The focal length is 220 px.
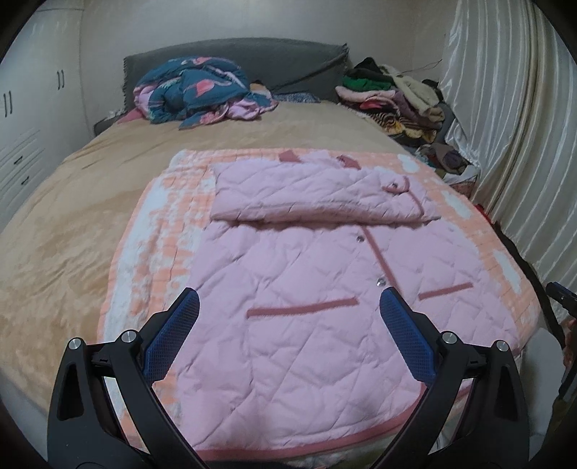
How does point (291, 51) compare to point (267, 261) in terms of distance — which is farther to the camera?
point (291, 51)

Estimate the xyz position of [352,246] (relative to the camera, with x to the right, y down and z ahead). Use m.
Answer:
(0.110, 0.029, 0.376)

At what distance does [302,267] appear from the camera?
331mm

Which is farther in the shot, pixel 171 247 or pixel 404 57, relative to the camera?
pixel 404 57

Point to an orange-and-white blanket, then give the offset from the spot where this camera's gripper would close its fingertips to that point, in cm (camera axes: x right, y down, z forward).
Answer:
(159, 231), offset (-26.0, -3.1, 26.3)

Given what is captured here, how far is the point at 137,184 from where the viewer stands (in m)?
0.55

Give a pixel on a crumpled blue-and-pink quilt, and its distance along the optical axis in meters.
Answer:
[198,90], 0.968 meters

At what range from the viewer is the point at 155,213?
0.44m

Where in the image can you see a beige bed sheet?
(72, 202)

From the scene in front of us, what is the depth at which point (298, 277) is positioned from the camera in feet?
1.03

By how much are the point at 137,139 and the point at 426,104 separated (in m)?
2.10

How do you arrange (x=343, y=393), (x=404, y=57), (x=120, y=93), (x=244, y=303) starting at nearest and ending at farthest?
(x=343, y=393)
(x=244, y=303)
(x=120, y=93)
(x=404, y=57)

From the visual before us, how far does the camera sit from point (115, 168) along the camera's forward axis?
2.092 feet

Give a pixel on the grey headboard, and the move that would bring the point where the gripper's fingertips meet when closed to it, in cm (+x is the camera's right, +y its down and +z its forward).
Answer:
[252, 58], offset (-32.3, -158.0, 142.0)

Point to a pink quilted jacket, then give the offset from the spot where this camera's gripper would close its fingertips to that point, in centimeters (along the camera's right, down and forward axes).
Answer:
[307, 289], offset (2.6, 4.8, 16.9)

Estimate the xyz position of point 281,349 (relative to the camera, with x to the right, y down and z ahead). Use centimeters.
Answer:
(-0.8, 14.0, 23.2)

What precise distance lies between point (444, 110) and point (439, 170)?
2.288 ft

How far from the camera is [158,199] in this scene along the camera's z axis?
0.48 meters

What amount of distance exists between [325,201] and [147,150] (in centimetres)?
80.9

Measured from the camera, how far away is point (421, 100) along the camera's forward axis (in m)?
1.41

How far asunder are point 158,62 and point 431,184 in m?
2.29

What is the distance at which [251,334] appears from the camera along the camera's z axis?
0.24 metres
